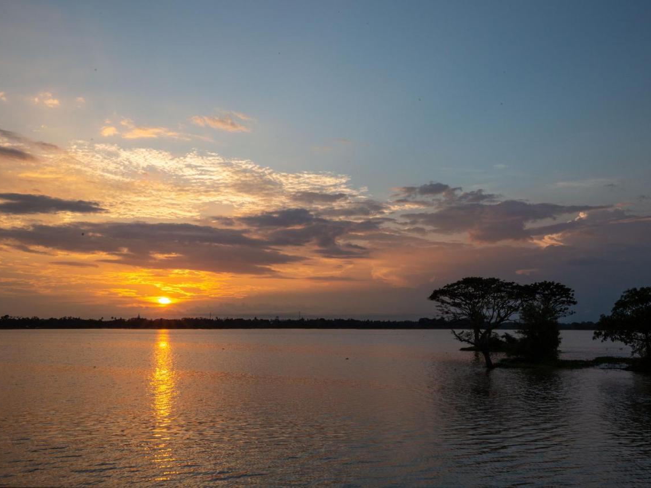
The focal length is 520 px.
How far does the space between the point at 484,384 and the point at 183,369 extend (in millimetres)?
44228

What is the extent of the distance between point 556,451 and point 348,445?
10503 mm

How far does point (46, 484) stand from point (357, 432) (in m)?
16.9

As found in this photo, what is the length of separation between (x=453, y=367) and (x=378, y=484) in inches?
2428

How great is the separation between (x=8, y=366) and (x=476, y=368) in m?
69.9

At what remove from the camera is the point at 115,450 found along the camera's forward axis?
88.0ft

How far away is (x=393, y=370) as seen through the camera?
7459cm

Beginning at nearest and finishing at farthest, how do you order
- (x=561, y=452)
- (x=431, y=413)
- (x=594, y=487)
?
(x=594, y=487) < (x=561, y=452) < (x=431, y=413)

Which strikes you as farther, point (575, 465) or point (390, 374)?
point (390, 374)

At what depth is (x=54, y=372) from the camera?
69.2 metres

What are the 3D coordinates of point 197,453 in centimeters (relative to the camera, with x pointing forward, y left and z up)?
(2631, 652, -1070)

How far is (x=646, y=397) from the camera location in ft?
146

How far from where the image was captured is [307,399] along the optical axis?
45.7 metres

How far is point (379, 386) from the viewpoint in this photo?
55.0 m

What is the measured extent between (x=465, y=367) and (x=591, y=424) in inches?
1855

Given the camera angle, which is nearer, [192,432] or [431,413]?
[192,432]

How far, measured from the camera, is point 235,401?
44.1m

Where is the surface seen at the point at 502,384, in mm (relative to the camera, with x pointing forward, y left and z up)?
(56230, -19024, -15130)

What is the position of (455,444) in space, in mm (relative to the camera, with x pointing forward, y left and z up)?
(28074, -6990, -10806)

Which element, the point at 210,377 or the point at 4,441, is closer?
the point at 4,441

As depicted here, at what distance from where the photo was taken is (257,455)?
25692mm

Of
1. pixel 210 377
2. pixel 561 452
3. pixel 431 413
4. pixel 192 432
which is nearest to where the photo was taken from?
pixel 561 452

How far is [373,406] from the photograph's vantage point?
41334 mm
